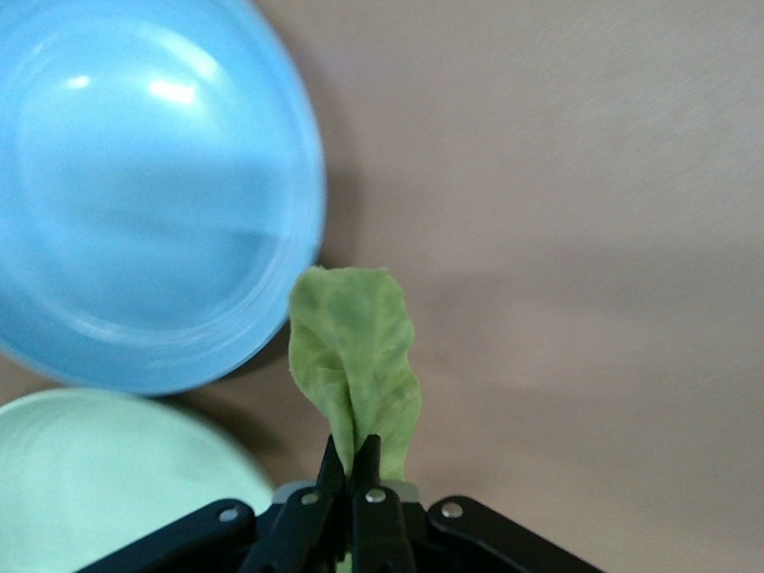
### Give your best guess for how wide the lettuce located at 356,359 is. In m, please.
approximately 0.039m

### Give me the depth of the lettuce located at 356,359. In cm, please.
approximately 14.1cm

